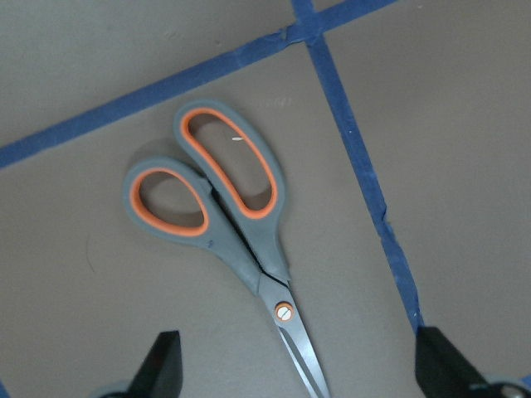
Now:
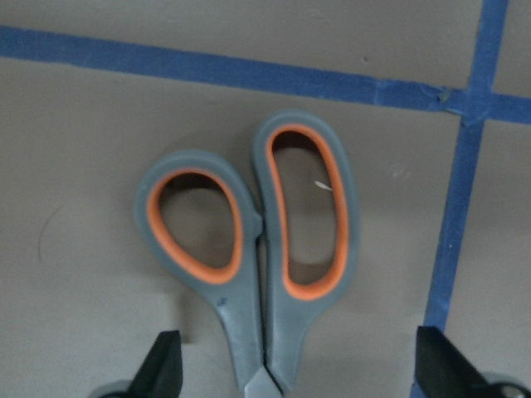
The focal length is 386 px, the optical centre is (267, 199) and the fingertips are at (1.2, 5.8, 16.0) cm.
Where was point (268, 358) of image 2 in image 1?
[262, 266]
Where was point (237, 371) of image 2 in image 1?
[247, 283]
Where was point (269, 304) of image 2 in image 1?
[242, 231]
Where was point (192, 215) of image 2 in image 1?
[166, 199]
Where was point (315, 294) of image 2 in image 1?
[267, 210]
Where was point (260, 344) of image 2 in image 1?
[251, 259]
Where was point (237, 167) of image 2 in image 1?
[174, 156]
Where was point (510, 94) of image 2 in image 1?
[330, 5]
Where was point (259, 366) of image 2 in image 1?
[259, 273]
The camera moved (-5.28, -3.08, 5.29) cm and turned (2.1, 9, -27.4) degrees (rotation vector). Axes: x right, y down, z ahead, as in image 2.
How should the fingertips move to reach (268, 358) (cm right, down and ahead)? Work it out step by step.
Match in image 1: (262, 266)
Lens distortion: small
Without the rotation = (262, 266) rotated by (-2.1, -9, 27.4) degrees = (168, 257)
Shift in y = 257 − 358 = -101 px
Pixels from centre = 257 − 199 = 58 px
Depth = (focal length × move down − pixels from centre × move ahead) ÷ shift = (386 × (-3.08) − 58 × 5.29) ÷ (-101) = (-1188.88 − 306.82) ÷ (-101) = -1495.7 ÷ (-101) = 14.8 cm
Right of the camera = (x − centre x) × depth ÷ focal length = (268 − 267) × 14.8 ÷ 386 = 0.0 cm
Down from the camera = (y − centre y) × depth ÷ focal length = (358 − 199) × 14.8 ÷ 386 = 6.1 cm
From the fingertips = (right, down, depth) − fingertips = (0.0, 6.1, 14.8) − (1.2, 5.8, 16.0) = (-1.2, 0.3, -1.2) cm
Between the fingers? yes
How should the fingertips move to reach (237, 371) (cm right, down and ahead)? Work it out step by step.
Match in image 1: (247, 283)
Lens distortion: small
Without the rotation = (247, 283) rotated by (-2.1, -9, 27.4) degrees = (145, 266)
Shift in y = 266 − 371 = -105 px
Pixels from centre = 266 − 199 = 67 px
Depth = (focal length × move down − pixels from centre × move ahead) ÷ shift = (386 × (-3.08) − 67 × 5.29) ÷ (-105) = (-1188.88 − 354.43) ÷ (-105) = -1543.31 ÷ (-105) = 14.7 cm
Right of the camera = (x − centre x) × depth ÷ focal length = (237 − 267) × 14.7 ÷ 386 = -1.1 cm
Down from the camera = (y − centre y) × depth ÷ focal length = (371 − 199) × 14.7 ÷ 386 = 6.6 cm
From the fingertips = (right, down, depth) − fingertips = (-1.1, 6.6, 14.7) − (1.2, 5.8, 16.0) = (-2.3, 0.8, -1.3) cm
Between the fingers? maybe
